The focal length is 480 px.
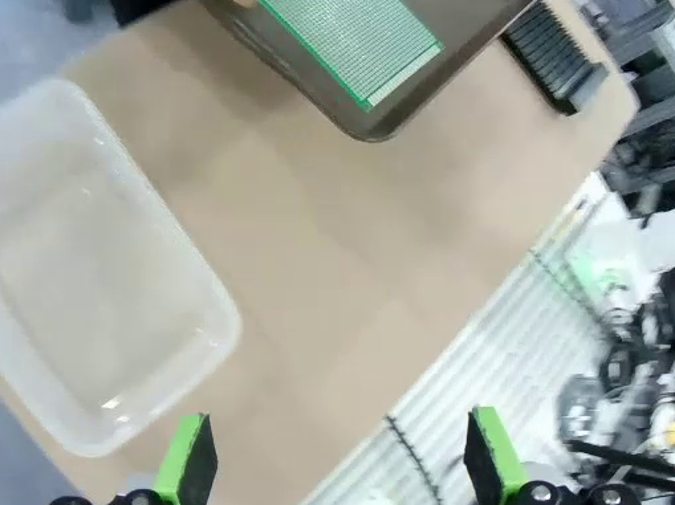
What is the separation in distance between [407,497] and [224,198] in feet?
1.796

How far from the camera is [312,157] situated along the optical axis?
58.3cm

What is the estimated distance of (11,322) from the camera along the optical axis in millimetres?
422

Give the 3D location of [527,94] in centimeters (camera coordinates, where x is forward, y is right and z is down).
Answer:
(74.4, 32.2, -27.2)

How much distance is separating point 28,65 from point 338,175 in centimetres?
131.3

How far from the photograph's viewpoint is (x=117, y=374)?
1.504 ft

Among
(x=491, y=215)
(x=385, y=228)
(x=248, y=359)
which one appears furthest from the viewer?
(x=491, y=215)

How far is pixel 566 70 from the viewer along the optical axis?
77.2 cm

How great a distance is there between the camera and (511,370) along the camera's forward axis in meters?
0.813

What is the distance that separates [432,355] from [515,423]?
33.9cm

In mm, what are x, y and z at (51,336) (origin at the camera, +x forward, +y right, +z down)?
(439, -304, 86)

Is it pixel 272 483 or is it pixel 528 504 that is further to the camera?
pixel 272 483

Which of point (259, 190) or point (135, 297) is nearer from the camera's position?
point (135, 297)

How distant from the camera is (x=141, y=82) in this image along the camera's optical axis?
1.706 feet

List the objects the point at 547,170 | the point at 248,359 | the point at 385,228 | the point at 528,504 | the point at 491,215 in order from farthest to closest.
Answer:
the point at 547,170 > the point at 491,215 > the point at 385,228 > the point at 248,359 > the point at 528,504

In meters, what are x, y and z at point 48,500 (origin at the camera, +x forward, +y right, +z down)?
(1.107, -0.871, 0.732)

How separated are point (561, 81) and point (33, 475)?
165.8 cm

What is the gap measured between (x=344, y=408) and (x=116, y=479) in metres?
0.278

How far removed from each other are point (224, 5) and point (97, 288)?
0.312 metres

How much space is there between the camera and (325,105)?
1.284 ft

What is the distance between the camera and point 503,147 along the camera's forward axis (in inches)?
27.59

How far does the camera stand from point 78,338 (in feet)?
1.478

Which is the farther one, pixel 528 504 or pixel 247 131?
pixel 247 131
